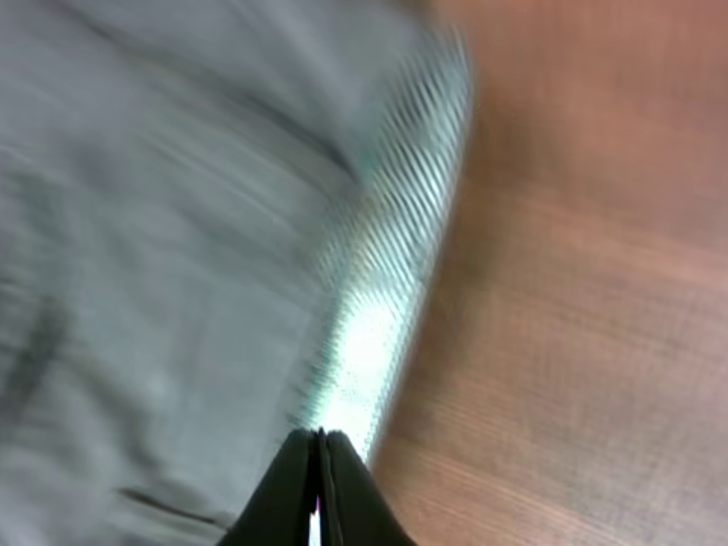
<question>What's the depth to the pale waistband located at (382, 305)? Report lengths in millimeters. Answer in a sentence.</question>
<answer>Seen from the camera, the pale waistband located at (382, 305) lies at a depth of 175 millimeters.</answer>
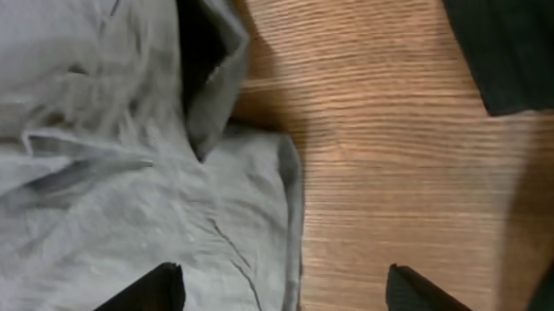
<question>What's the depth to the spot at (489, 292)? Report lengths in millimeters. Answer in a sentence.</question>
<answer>Seen from the camera, the spot at (489, 292) lies at a depth of 170 millimeters.</answer>
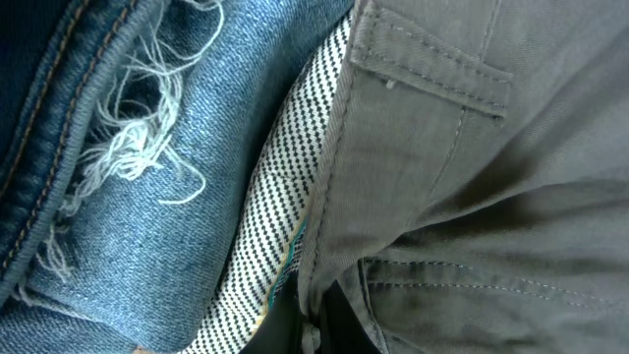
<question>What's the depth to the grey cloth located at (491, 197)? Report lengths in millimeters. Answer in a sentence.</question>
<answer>Seen from the camera, the grey cloth located at (491, 197) lies at a depth of 105 millimeters.</answer>
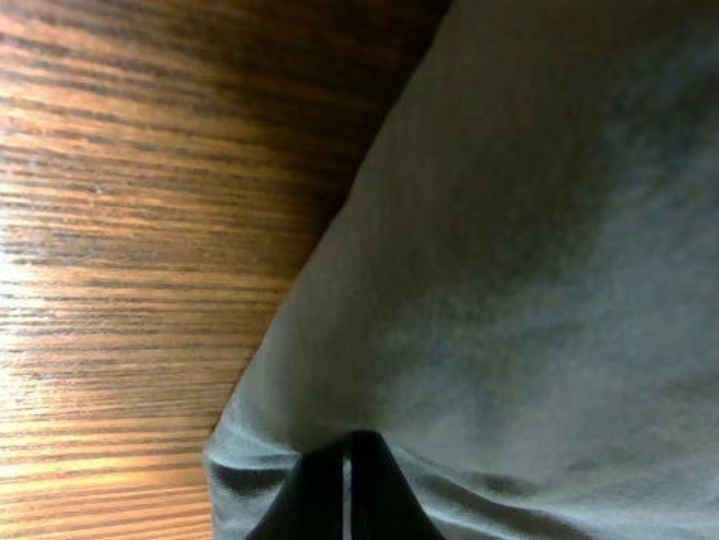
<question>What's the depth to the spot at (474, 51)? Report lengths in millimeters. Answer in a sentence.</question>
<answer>Seen from the camera, the spot at (474, 51) lies at a depth of 61 millimeters.</answer>
